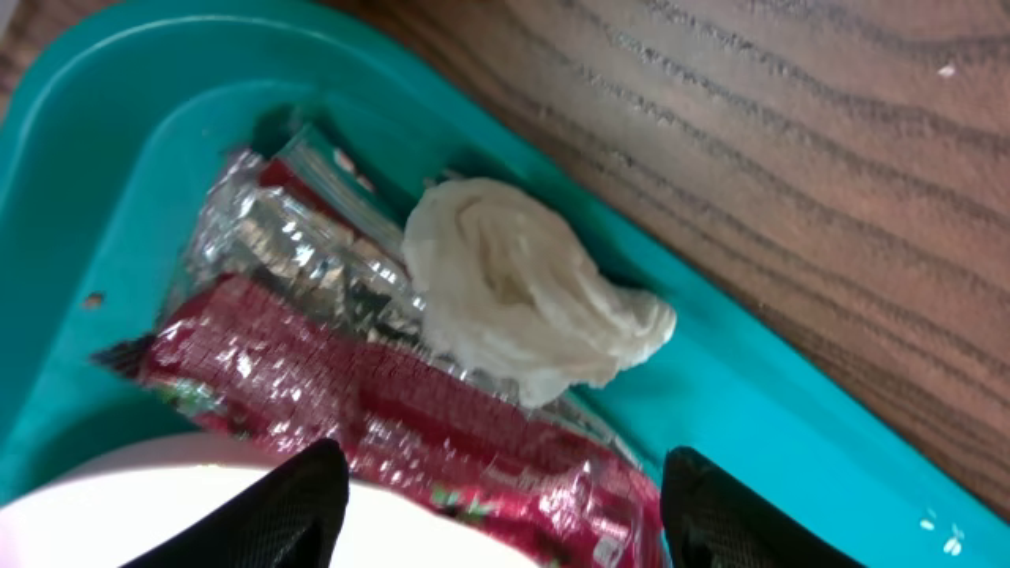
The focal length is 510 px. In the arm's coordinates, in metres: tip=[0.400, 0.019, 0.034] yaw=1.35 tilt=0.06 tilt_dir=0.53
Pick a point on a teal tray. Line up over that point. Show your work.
Teal tray: pixel (145, 95)
Spot straight below the gripper: (500, 428)
Offset right in the image ≈ -0.063 m
Offset up in the image ≈ 0.062 m
Image right, in the arm's axes = (cos(yaw), sin(yaw)) = (cos(1.35), sin(1.35)) = (0.219, 0.976)
Image up, in the arm's axes = (-sin(yaw), cos(yaw)) = (-0.976, 0.219)
Move = offset right × image right + offset up × image up = -0.063 × (0.219, 0.976) + 0.062 × (-0.976, 0.219) = (-0.074, -0.048) m
Target = tip + move = (0.400, 0.019) + (-0.074, -0.048) = (0.326, -0.029) m
Distance to move = √((-0.074)² + (-0.048)²) = 0.088 m
Lined up to begin with (within 0.02 m)? 0.088 ≥ 0.02, so no
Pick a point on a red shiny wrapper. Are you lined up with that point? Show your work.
Red shiny wrapper: pixel (275, 381)
Spot straight below the gripper: (500, 428)
Offset right in the image ≈ -0.041 m
Offset up in the image ≈ 0.014 m
Image right, in the arm's axes = (cos(yaw), sin(yaw)) = (cos(1.35), sin(1.35)) = (0.219, 0.976)
Image up, in the arm's axes = (-sin(yaw), cos(yaw)) = (-0.976, 0.219)
Move = offset right × image right + offset up × image up = -0.041 × (0.219, 0.976) + 0.014 × (-0.976, 0.219) = (-0.023, -0.037) m
Target = tip + move = (0.400, 0.019) + (-0.023, -0.037) = (0.377, -0.018) m
Distance to move = √((-0.023)² + (-0.037)²) = 0.044 m
Lined up (within 0.02 m)? 0.044 ≥ 0.02, so no
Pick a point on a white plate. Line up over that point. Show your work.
White plate: pixel (138, 494)
Spot straight below the gripper: (500, 428)
Offset right in the image ≈ -0.088 m
Offset up in the image ≈ -0.029 m
Image right, in the arm's axes = (cos(yaw), sin(yaw)) = (cos(1.35), sin(1.35)) = (0.219, 0.976)
Image up, in the arm's axes = (-sin(yaw), cos(yaw)) = (-0.976, 0.219)
Move = offset right × image right + offset up × image up = -0.088 × (0.219, 0.976) + (-0.029) × (-0.976, 0.219) = (0.009, -0.092) m
Target = tip + move = (0.400, 0.019) + (0.009, -0.092) = (0.409, -0.073) m
Distance to move = √(0.009² + (-0.092)²) = 0.092 m
Lined up to begin with (within 0.02 m)? 0.092 ≥ 0.02, so no
